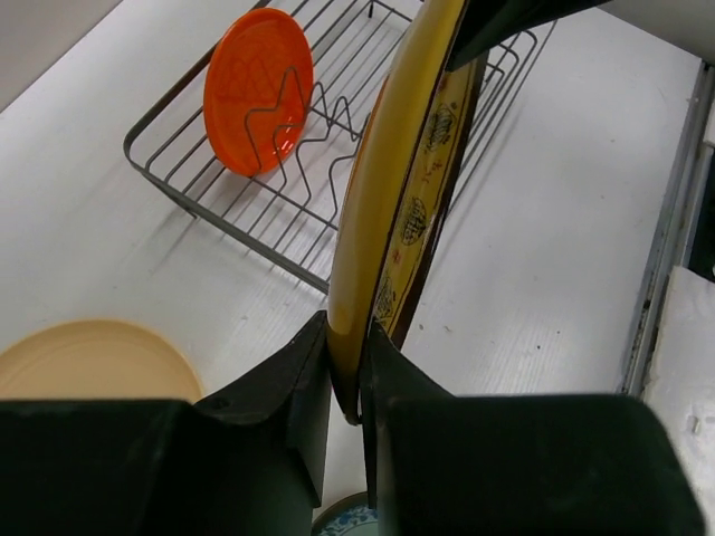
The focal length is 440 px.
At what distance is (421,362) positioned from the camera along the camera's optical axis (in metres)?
0.43

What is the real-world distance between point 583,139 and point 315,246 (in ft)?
1.24

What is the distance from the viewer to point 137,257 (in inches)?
16.55

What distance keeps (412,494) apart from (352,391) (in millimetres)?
90

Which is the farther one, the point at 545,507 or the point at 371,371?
the point at 371,371

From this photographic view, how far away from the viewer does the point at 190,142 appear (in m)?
0.47

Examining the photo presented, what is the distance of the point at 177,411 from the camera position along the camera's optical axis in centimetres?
3.8

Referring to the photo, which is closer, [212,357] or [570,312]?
[212,357]

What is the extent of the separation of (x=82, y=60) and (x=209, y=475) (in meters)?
0.59

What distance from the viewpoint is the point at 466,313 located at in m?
0.45

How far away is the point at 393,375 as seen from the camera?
89mm

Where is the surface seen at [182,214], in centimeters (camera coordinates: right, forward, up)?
(-18.0, 44.1, 6.0)

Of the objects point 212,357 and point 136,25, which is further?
point 136,25

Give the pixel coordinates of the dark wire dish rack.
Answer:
(240,229)

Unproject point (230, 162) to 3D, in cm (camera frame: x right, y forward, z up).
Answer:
(-12.0, 40.2, 10.3)

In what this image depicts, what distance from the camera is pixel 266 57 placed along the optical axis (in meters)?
0.40

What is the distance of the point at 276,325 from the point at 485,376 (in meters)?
0.21

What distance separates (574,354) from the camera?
45.5 cm
